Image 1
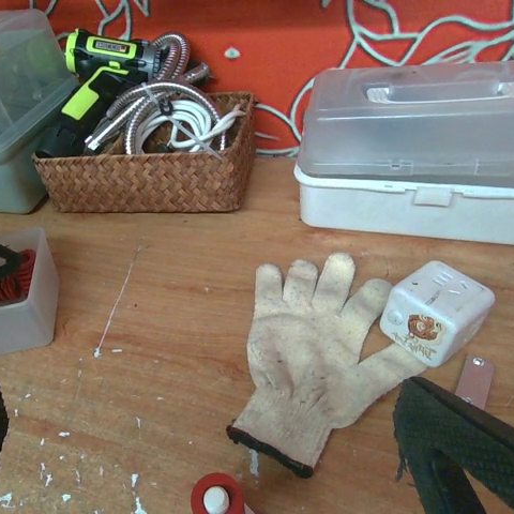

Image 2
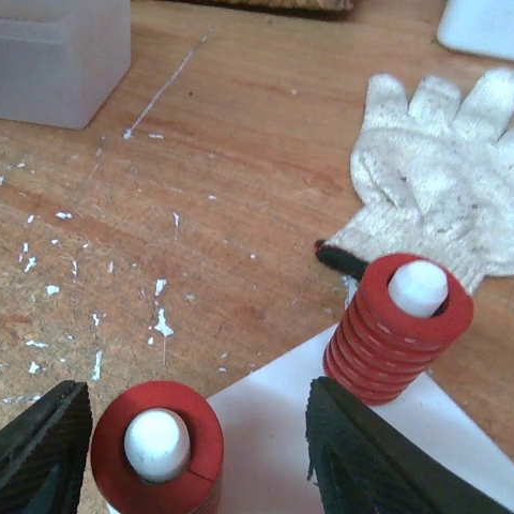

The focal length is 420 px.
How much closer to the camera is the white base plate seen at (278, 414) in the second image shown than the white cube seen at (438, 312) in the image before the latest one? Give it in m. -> 0.163 m
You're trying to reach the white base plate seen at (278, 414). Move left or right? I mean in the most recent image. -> Right
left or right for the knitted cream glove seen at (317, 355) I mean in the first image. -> Right
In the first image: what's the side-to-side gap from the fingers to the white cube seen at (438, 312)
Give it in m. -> Right: 0.177 m
